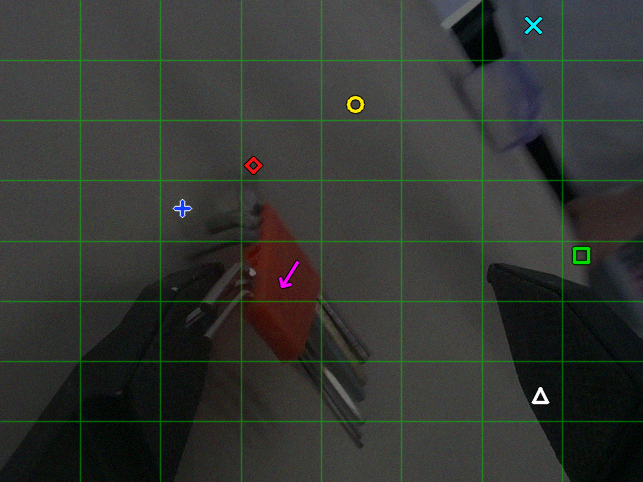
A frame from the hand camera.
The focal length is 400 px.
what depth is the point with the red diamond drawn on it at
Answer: 138 mm.
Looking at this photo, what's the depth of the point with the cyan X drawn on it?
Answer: 667 mm.
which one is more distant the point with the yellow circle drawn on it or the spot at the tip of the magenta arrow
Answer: The point with the yellow circle drawn on it.
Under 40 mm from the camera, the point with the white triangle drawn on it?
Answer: Nope.
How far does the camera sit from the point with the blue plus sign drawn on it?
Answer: 111 mm.
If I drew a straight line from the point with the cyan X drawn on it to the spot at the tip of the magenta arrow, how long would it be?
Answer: 779 mm.
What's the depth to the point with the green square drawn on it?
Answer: 585 mm.
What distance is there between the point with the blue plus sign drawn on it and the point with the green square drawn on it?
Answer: 636 mm.
